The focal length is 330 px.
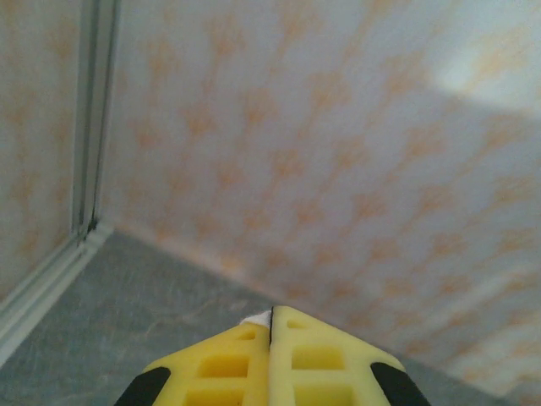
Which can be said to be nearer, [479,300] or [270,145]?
[270,145]

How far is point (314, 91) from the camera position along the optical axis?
42.2cm

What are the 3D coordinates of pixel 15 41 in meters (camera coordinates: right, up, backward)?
(-0.244, 0.159, -0.321)

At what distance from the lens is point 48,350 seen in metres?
0.456

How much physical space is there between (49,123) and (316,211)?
39.4 cm

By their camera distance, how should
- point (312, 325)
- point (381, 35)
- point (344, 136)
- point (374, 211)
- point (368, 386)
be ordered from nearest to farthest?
point (368, 386)
point (312, 325)
point (381, 35)
point (344, 136)
point (374, 211)

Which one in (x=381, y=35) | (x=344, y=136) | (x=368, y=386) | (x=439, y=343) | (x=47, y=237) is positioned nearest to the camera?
(x=368, y=386)

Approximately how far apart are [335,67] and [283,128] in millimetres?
105

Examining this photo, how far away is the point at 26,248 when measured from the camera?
52.0cm

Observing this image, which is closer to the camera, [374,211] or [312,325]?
[312,325]

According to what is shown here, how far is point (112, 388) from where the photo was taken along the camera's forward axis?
1.491ft

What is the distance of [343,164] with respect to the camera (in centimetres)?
47.5

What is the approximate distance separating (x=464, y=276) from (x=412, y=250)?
0.330 feet

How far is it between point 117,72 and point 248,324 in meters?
0.483

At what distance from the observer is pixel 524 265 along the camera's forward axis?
510mm

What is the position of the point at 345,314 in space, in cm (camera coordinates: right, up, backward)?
(15.9, -22.2, -66.8)

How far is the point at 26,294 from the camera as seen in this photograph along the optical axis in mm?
510

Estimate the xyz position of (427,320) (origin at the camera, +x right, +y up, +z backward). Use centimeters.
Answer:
(30.7, -22.2, -63.0)

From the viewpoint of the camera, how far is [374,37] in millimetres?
372

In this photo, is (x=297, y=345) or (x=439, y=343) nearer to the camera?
(x=297, y=345)

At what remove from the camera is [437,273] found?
21.91 inches

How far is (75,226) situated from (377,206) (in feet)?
1.781

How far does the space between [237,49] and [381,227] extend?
1.106 feet
